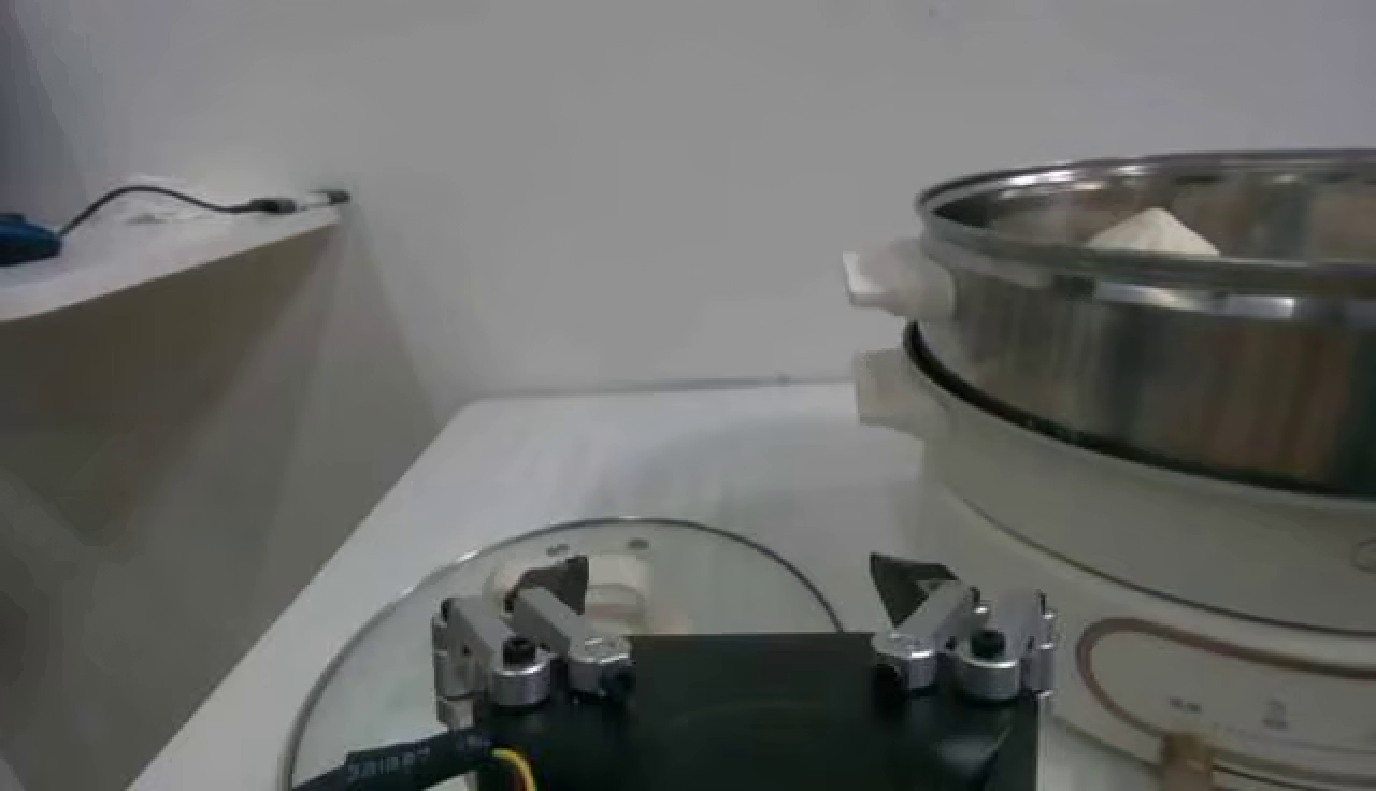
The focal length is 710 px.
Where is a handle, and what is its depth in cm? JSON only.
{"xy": [899, 284], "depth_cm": 31.4}
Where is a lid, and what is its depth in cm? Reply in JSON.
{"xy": [680, 577], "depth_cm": 44.3}
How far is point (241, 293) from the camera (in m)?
0.73
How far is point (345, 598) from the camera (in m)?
0.46
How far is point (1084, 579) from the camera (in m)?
0.28
